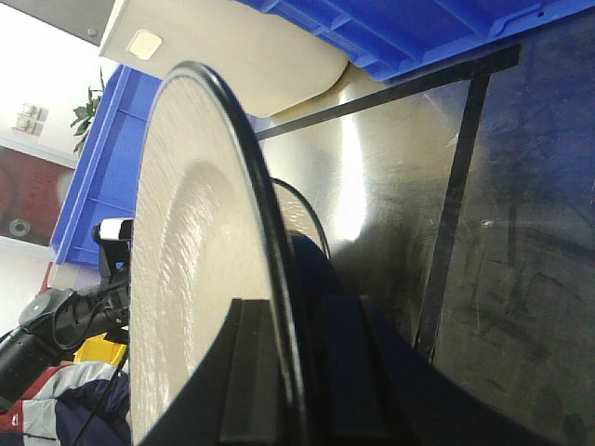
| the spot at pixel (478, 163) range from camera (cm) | 31 |
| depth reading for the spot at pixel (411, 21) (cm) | 34 |
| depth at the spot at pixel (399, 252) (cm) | 35 |
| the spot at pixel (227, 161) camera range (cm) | 16 |
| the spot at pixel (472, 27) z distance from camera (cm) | 31 |
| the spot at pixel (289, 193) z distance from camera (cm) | 37 |
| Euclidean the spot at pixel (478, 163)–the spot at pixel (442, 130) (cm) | 5 |
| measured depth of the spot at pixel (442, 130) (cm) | 35 |
